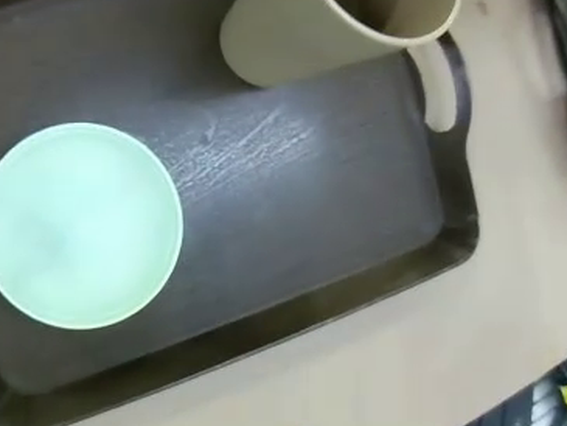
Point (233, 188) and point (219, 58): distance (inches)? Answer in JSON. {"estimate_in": 3.6}
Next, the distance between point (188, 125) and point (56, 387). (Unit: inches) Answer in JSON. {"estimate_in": 7.8}
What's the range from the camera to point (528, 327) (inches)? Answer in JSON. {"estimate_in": 20.0}
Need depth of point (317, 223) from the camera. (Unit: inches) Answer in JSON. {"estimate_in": 16.0}
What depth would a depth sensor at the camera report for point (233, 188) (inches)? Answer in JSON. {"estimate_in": 15.0}
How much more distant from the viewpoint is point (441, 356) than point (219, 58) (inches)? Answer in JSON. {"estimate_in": 3.5}
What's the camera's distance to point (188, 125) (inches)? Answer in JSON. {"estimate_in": 14.5}
